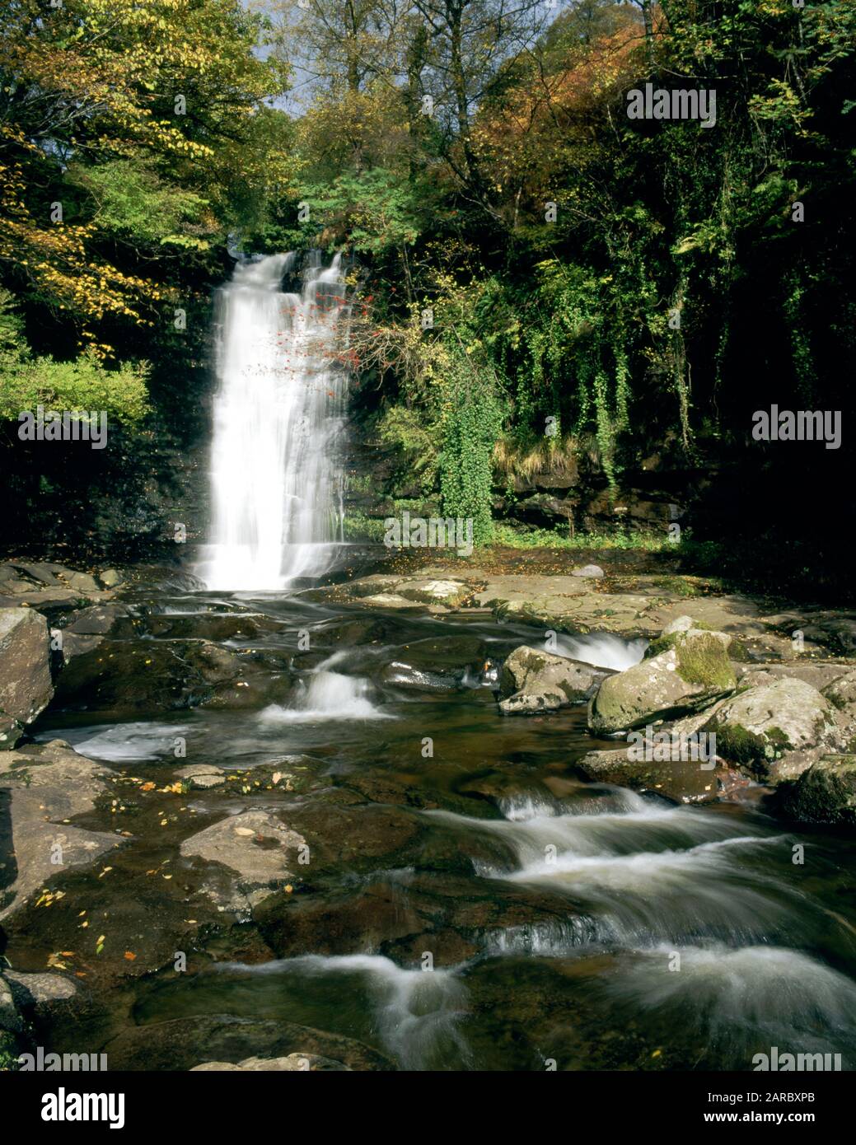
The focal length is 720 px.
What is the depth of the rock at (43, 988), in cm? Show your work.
Endpoints: (0, 980), (77, 986)
True size ≈ 39.7 cm
Size in pixels = √((77 − 0)² + (986 − 980)²) = 77 px
Distance from the camera = focal length × true size ÷ size in pixels = 720 × 39.7 ÷ 77 = 371.2 cm
